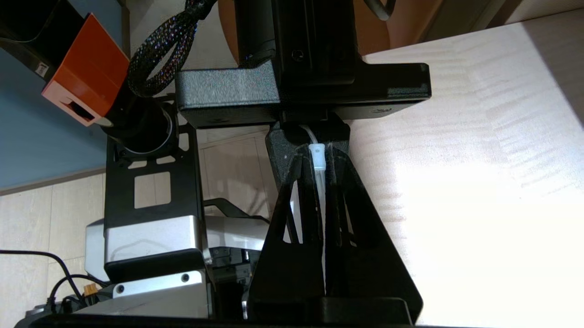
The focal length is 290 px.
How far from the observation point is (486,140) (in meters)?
0.277

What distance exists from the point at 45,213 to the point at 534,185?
58.51 inches

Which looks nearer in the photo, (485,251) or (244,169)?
(485,251)

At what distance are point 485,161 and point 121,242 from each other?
19.35 inches

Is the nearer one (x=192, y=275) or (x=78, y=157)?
(x=192, y=275)

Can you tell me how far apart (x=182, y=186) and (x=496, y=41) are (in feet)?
1.532

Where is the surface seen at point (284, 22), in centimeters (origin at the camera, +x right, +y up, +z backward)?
(-0.3, 5.8, -12.0)

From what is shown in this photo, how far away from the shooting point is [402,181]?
27.3 centimetres

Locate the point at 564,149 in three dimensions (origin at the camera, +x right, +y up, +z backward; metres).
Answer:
(0.253, 0.013, -0.269)

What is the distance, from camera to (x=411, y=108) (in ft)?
0.969

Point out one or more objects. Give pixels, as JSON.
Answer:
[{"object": "slider", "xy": [316, 154]}]

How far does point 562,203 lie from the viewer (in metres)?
0.253

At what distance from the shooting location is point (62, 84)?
0.297 m

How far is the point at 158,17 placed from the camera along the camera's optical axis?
1448 mm

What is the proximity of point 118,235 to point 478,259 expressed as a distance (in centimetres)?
47.3

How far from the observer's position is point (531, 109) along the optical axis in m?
0.284

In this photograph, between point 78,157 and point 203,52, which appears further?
point 203,52

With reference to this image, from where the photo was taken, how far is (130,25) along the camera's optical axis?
57.37 inches
